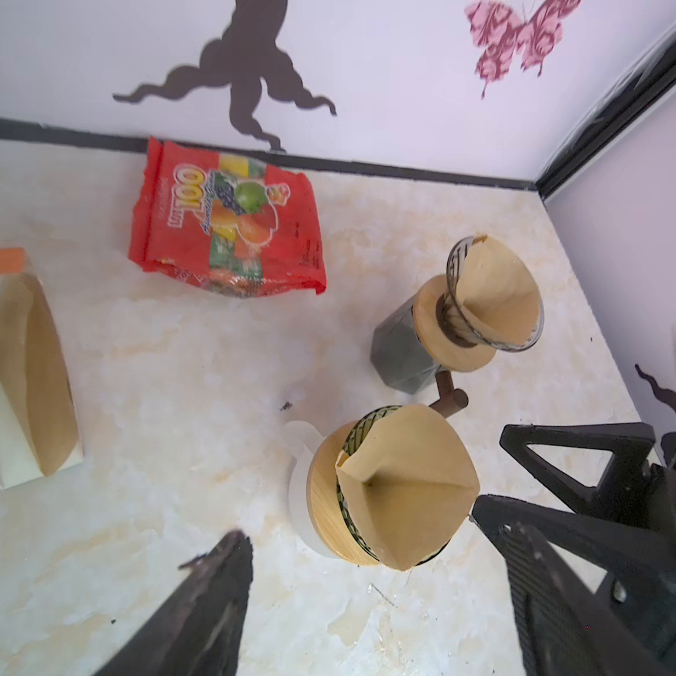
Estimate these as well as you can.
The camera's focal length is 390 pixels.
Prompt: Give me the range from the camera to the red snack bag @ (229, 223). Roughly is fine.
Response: 39 centimeters.

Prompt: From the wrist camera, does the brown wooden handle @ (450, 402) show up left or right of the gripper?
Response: Right.

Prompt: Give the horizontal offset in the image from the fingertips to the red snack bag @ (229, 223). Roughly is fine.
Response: Left 14 centimeters.

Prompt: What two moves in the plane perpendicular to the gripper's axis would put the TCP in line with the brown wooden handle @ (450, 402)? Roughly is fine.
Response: Right 8 centimeters, down 14 centimeters.

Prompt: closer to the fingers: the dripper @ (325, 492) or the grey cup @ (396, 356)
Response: The dripper.

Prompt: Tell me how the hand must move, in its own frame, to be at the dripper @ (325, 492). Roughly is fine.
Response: Left 4 centimeters, down 14 centimeters, forward 15 centimeters.

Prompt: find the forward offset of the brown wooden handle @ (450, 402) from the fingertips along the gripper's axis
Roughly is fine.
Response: 25 centimeters.

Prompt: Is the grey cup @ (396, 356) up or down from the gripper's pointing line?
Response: Down.

